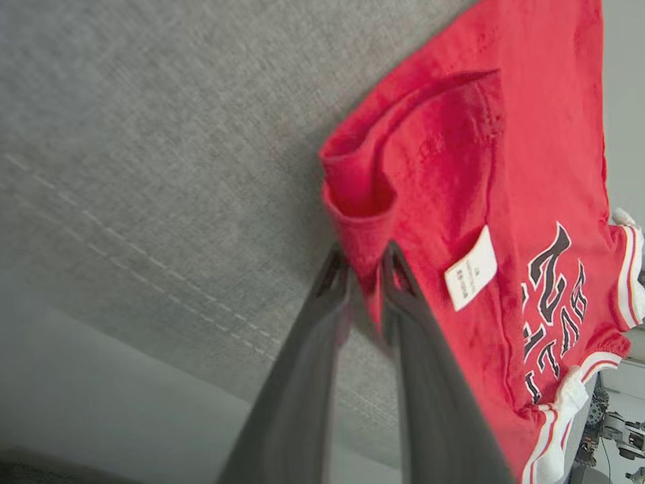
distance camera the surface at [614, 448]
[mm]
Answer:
2038 millimetres.
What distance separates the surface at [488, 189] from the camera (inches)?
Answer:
5.1 inches.
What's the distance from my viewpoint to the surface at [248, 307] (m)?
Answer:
0.118 metres.
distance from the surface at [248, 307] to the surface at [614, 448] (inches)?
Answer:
123.3 inches.
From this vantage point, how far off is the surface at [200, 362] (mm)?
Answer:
127 millimetres.
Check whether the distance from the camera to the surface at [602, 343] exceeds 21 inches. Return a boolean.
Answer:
False
